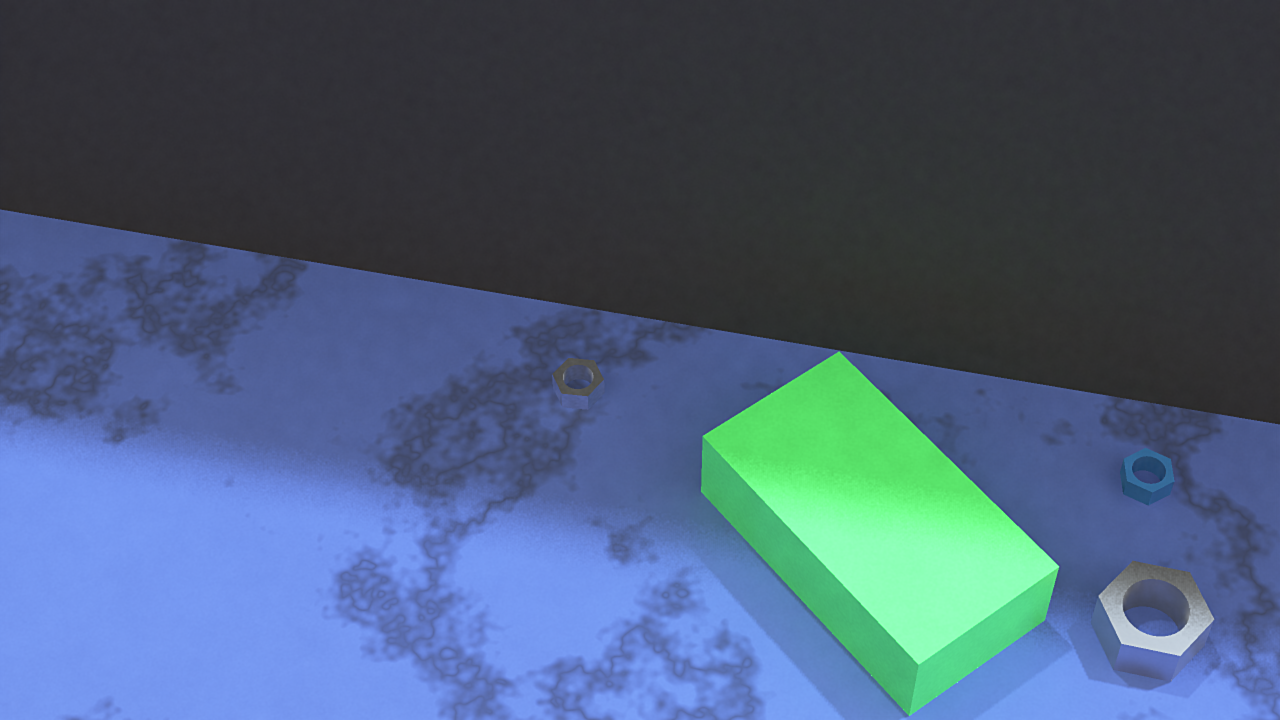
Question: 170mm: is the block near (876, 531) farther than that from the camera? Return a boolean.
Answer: true

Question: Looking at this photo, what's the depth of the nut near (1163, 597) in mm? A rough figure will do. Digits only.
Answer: 436

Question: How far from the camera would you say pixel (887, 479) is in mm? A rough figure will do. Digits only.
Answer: 436

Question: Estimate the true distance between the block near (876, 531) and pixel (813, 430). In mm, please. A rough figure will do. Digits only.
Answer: 26

